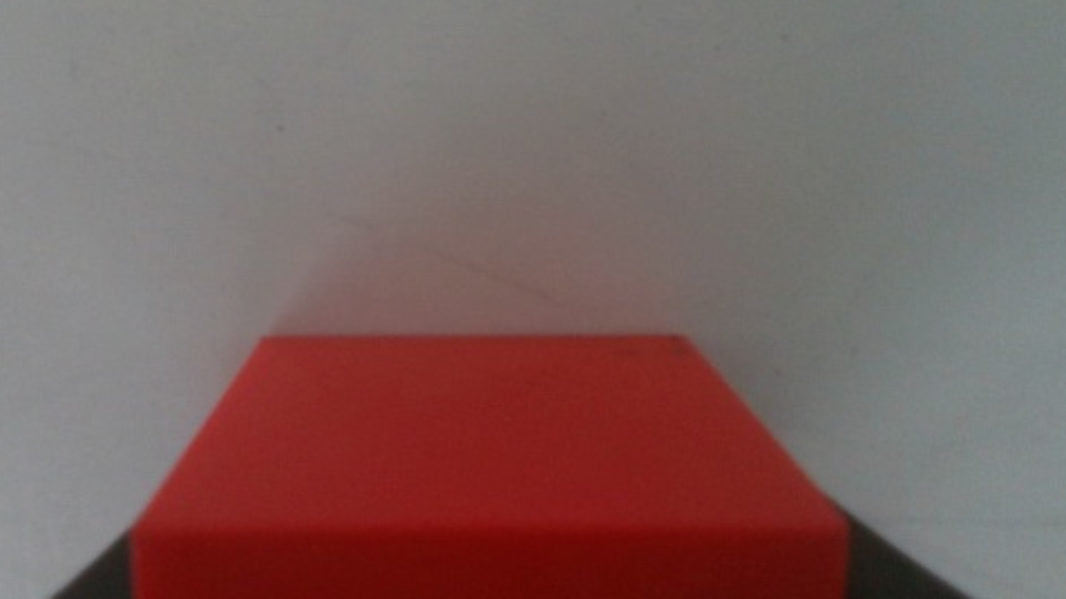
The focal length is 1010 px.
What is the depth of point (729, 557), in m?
0.08
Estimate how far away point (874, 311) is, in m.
0.13
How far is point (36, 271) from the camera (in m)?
0.12
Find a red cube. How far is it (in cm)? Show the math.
Pixel: (459, 504)
Edges: (150, 504), (830, 504)
Apparent size = 830 - 150 = 680 px
Physical size ~ 5.7 cm
Depth = focal length * physical size / apparent size = 1010 * 5.7 / 680 = 8.5 cm
